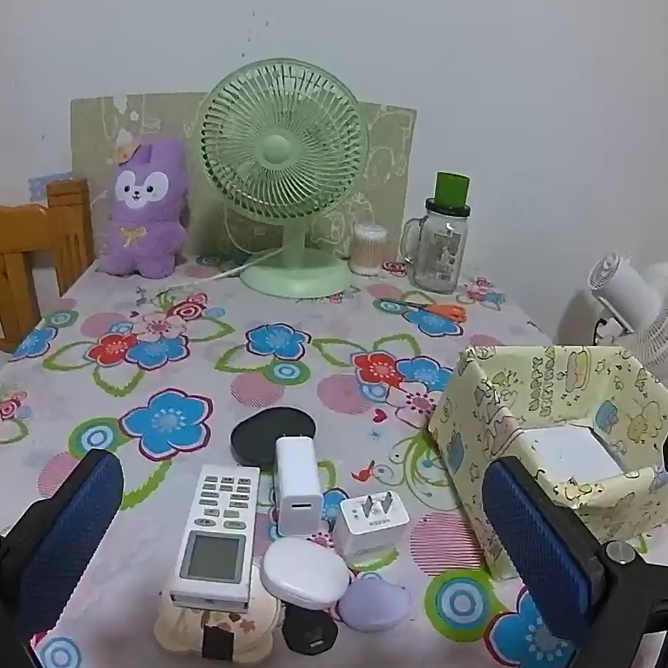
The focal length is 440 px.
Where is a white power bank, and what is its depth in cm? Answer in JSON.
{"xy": [297, 475], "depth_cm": 27.8}
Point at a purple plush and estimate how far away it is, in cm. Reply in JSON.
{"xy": [143, 233], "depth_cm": 62.7}
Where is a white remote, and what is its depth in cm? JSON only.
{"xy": [210, 577], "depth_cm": 21.6}
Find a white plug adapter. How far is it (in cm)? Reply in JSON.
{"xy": [372, 523], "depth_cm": 24.6}
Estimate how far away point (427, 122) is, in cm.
68.1
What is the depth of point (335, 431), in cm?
38.1
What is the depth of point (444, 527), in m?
0.29
